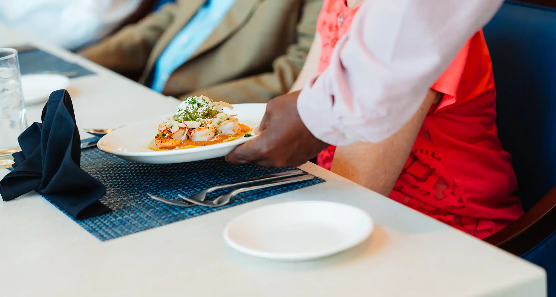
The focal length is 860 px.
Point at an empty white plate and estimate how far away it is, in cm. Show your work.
Pixel: (298, 230)
Edge pixels: (224, 236), (373, 225)
Span in the image = √((373 - 224)² + (236 - 225)²) = 149 px
True span ≈ 16.3 cm
Depth = focal length · true span / span in the image = 860 · 16.3 / 149 = 94.1 cm
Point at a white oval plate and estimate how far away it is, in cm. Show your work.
Pixel: (147, 130)
Edge pixels: (99, 148), (259, 123)
Span in the image = √((259 - 99)² + (148 - 123)²) = 162 px
True span ≈ 22.2 cm
Depth = focal length · true span / span in the image = 860 · 22.2 / 162 = 117.9 cm
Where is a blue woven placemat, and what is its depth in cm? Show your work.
Pixel: (163, 185)
Edge pixels: (47, 199), (321, 179)
Span in the image = √((321 - 47)² + (199 - 179)²) = 275 px
True span ≈ 35.1 cm
Depth = focal length · true span / span in the image = 860 · 35.1 / 275 = 109.8 cm
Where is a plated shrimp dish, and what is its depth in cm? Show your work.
Pixel: (198, 125)
Edge pixels: (154, 136), (250, 127)
Span in the image = √((250 - 154)² + (136 - 127)²) = 96 px
True span ≈ 12.9 cm
Depth = focal length · true span / span in the image = 860 · 12.9 / 96 = 115.6 cm
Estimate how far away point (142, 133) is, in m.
1.228
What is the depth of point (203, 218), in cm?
100.1
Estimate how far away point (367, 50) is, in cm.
97.4
